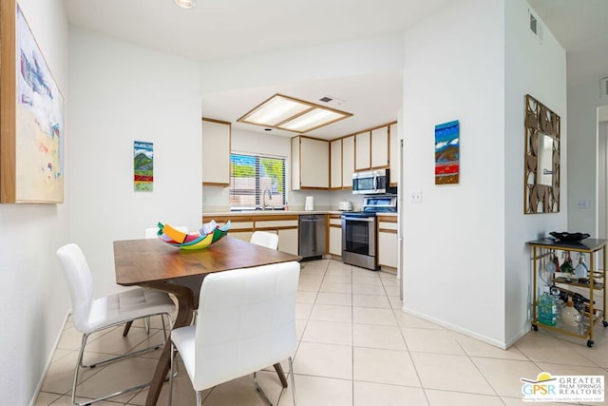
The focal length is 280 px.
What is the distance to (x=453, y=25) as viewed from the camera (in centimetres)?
228

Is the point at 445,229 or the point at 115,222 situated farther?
the point at 115,222

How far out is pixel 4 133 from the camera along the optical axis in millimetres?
1057

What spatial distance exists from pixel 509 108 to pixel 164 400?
9.29 ft

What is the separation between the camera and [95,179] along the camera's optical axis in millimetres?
2744

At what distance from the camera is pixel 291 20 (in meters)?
2.55

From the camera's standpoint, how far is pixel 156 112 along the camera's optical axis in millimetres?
3045

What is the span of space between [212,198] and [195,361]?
3660 millimetres

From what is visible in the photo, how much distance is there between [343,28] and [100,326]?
115 inches

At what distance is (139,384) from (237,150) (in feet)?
12.4

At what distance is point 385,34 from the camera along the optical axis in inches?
108

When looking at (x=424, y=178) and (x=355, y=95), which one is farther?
(x=355, y=95)

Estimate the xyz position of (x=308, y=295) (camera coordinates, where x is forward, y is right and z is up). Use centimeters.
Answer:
(315, 5, -102)

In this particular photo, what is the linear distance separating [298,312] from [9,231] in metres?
2.09

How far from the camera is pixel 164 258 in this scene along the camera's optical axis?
1565 mm

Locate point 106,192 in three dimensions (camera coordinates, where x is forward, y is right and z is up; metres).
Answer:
(2.79, -1.93, 0.10)

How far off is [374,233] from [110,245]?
3.26 m

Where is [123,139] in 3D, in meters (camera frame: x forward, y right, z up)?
(2.88, -1.83, 0.64)

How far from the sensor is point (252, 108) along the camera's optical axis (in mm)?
3773

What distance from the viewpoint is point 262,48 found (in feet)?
9.94

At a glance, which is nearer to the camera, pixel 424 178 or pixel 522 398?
pixel 522 398

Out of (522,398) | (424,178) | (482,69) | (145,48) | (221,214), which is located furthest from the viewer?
(221,214)

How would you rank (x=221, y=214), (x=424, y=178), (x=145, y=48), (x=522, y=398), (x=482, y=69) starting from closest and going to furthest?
(x=522, y=398)
(x=482, y=69)
(x=424, y=178)
(x=145, y=48)
(x=221, y=214)
